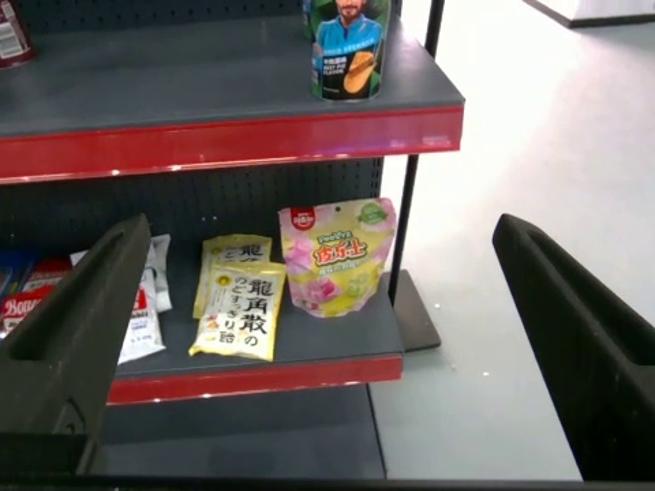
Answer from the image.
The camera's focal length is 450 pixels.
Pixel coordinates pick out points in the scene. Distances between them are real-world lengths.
(1) How far off is the spot at [449, 89] from the spot at [646, 108]?
Solution: 2.474 m.
(2) How far is the spot at [322, 182] to the spot at [502, 363]?
Solution: 0.873 m.
(3) Q: distance between the spot at [157, 176] and the spot at [347, 435]?
Solution: 0.704 m.
(4) The spot at [322, 182] — depth?
Solution: 0.829 m.
(5) What distance separates the spot at [646, 108] from the camera?
Solution: 2.366 m.
(6) Tell me the distance from the camera to the spot at [449, 89].
Solution: 0.426 m.
